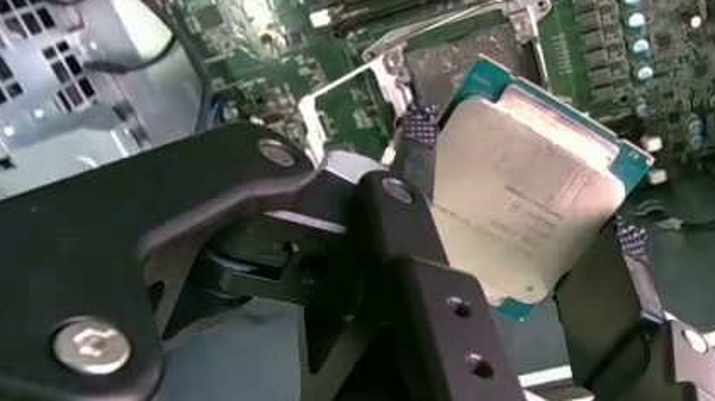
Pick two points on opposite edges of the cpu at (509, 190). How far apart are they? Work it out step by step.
Real size ~ 3.9 cm
Opposite edges: (435, 144), (590, 242)
Size in the image = sqrt((590 - 435)**2 + (242 - 144)**2) = 183 px
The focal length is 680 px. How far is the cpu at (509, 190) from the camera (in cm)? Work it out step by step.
Depth = focal length * real size / size in the image = 680 * 3.9 / 183 = 14.5 cm
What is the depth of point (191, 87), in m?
0.386
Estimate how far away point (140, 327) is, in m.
0.067
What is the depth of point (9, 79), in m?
0.318
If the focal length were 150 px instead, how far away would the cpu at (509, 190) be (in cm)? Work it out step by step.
Depth = focal length * real size / size in the image = 150 * 3.9 / 183 = 3.2 cm
